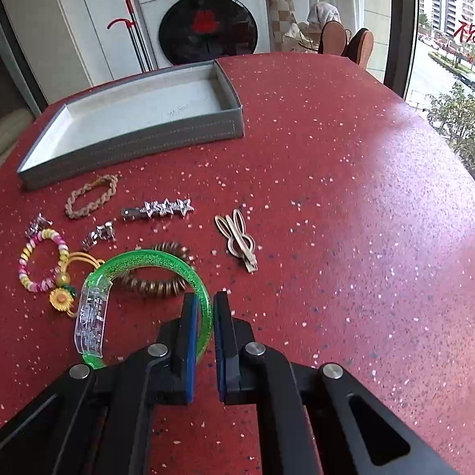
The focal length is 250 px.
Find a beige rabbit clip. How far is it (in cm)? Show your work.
Position in the image: (239, 240)
Opposite edges: (226, 247), (251, 236)
Size in the image = √((251 − 226)² + (247 − 236)²) = 27 px
True size ≈ 2.0 cm
Depth = focal length × true size / size in the image = 250 × 2.0 / 27 = 18.5 cm
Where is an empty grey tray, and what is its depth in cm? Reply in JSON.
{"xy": [136, 143], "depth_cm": 25.7}
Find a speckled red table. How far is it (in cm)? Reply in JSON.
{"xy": [354, 203], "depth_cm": 19.0}
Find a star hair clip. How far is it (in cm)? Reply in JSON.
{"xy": [161, 209], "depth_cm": 21.1}
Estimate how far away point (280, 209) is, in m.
0.200
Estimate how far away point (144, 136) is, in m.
0.251
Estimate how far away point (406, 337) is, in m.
0.121
